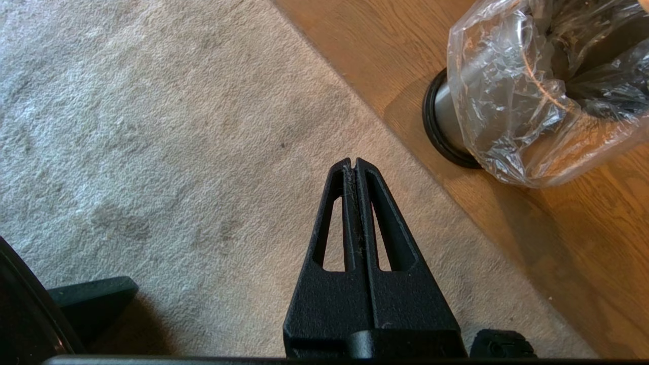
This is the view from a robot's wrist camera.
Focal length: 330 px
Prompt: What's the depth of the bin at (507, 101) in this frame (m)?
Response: 0.402

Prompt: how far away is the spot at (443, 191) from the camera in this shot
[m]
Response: 0.680

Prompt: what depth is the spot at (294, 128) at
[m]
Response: 0.680

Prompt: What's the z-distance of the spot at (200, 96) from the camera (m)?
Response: 0.678

